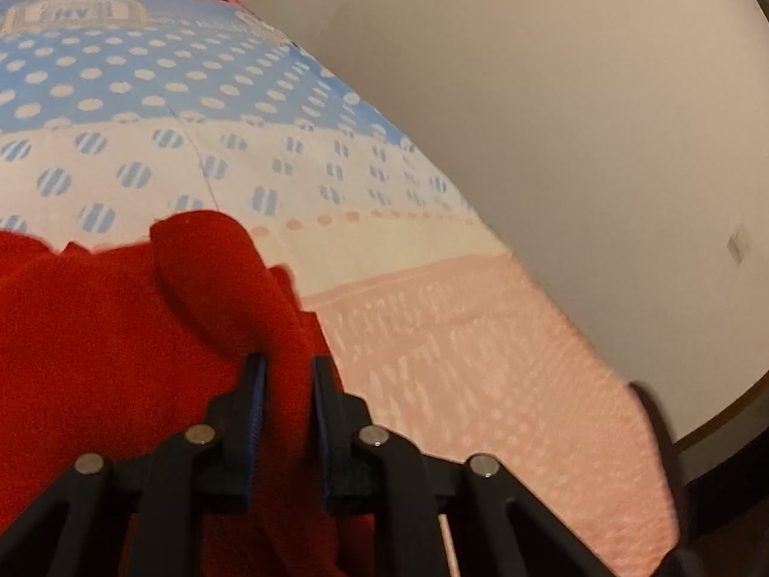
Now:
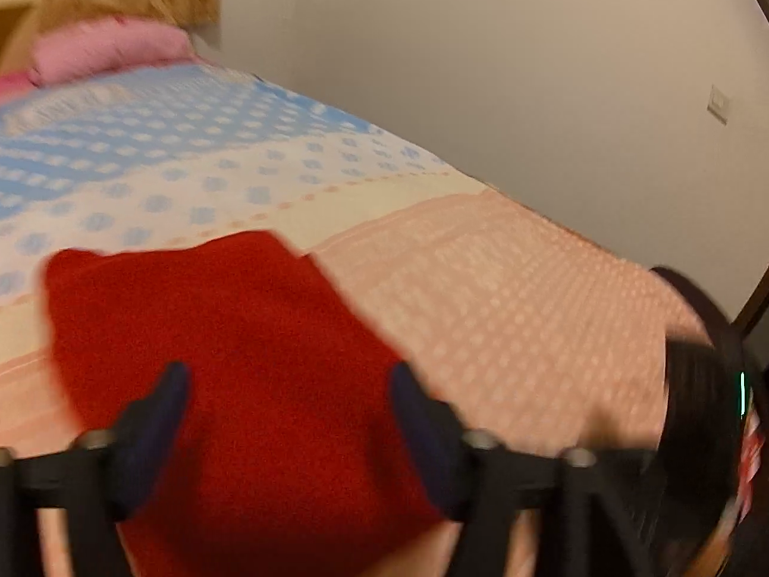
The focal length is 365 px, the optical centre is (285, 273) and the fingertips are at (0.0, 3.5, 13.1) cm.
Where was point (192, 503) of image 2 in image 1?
out of view
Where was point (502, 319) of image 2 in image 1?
[498, 439]
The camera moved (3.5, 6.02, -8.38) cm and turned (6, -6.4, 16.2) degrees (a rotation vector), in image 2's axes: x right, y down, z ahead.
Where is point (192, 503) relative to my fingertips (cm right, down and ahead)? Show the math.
Match in image 1: out of view, so can't triangulate
Estimated depth ≈ 12.3 cm
Right of the camera ≈ -3.8 cm
Down from the camera ≈ 9.3 cm
Offset = (right, down, depth) - fingertips = (-3.8, 9.3, 12.3) - (0.0, 3.5, 13.1) = (-3.8, 5.8, -0.8) cm
Between the fingers? no
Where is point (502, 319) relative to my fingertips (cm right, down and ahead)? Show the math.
Match in image 1: (498, 439)
Lens distortion: too large to triangulate
Estimated depth ≈ 29.3 cm
Right of the camera ≈ 20.1 cm
Down from the camera ≈ 4.2 cm
Offset = (right, down, depth) - fingertips = (20.1, 4.2, 29.3) - (0.0, 3.5, 13.1) = (20.1, 0.7, 16.2) cm
Between the fingers? no
